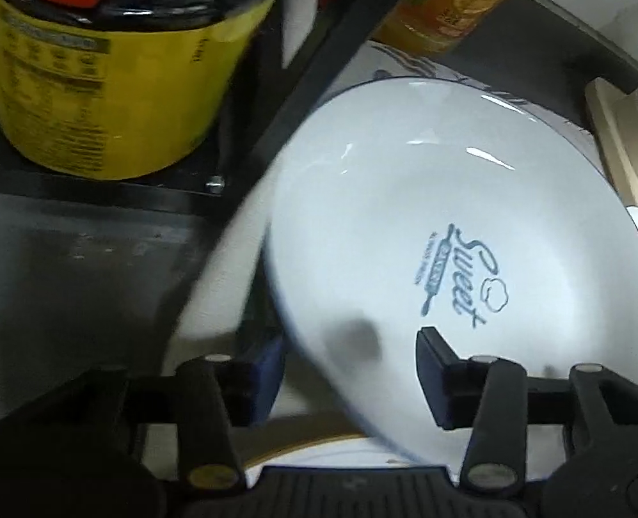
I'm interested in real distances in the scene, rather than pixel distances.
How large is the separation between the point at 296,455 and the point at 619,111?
39.5 centimetres

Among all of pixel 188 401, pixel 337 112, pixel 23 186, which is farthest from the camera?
pixel 337 112

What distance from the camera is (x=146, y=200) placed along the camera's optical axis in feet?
0.55

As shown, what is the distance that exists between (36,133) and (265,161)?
0.08 meters

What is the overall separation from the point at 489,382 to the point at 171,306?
0.12 meters

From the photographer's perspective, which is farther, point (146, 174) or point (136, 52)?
point (146, 174)

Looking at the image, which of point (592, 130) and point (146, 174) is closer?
point (146, 174)

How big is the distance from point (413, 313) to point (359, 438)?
0.180 feet

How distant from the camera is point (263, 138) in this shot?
139 millimetres

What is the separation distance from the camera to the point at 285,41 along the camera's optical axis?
0.518 ft

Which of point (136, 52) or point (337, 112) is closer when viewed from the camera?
point (136, 52)

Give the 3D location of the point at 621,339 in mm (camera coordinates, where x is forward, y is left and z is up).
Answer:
(185, -138, -39)

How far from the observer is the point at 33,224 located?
0.16 metres

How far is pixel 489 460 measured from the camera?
0.213ft

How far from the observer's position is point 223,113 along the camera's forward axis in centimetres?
17.0

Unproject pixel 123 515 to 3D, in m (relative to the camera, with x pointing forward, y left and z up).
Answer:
(0.052, 0.026, -0.034)

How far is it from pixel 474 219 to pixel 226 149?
0.378 feet

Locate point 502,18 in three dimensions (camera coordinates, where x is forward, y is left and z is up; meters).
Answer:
(0.311, -0.138, 0.182)

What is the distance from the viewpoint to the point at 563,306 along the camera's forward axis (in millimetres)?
203

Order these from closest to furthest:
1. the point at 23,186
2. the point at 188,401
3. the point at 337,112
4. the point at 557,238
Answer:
the point at 188,401
the point at 23,186
the point at 337,112
the point at 557,238

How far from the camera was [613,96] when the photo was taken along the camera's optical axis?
1.197 feet

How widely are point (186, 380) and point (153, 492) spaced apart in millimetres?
36

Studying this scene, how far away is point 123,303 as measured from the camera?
16.8 cm
